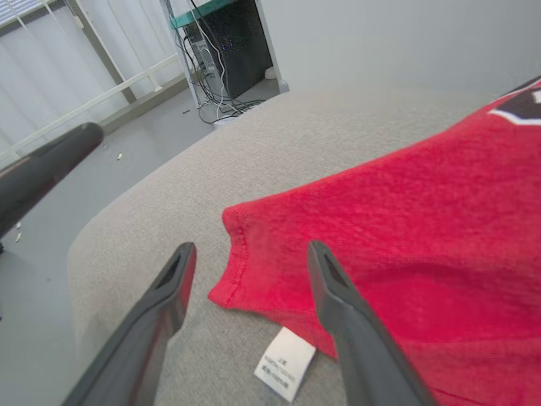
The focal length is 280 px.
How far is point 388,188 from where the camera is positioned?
0.137 m

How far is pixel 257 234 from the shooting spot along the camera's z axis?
0.179 metres

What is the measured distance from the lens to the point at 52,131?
6.322 ft

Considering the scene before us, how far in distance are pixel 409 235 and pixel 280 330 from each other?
8.9 centimetres

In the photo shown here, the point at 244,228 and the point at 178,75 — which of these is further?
the point at 178,75

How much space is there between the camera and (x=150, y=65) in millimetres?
2214

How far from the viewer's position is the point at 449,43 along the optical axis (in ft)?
1.834

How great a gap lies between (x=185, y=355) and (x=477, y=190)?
18.5 cm

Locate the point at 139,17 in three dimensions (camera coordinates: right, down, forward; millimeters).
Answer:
(-979, -1382, 2060)

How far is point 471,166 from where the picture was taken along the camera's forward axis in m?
0.121

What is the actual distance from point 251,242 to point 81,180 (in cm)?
193.4

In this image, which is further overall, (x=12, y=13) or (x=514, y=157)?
(x=12, y=13)

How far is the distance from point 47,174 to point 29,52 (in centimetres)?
243.3

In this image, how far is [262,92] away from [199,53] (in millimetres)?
410

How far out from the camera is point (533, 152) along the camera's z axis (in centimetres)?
11.1

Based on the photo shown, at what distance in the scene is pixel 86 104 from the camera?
2026 millimetres

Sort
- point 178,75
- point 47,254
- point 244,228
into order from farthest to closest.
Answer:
point 178,75 > point 47,254 > point 244,228

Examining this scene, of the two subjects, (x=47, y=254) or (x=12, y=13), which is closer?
(x=47, y=254)

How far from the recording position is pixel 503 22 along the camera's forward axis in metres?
0.482

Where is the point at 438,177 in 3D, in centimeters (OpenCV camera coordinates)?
(7.3, -1.1, 12.8)

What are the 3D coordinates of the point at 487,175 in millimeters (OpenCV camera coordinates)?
(87, -11, 118)

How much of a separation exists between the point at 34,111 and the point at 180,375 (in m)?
2.458

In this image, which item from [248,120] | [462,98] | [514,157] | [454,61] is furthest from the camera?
[454,61]
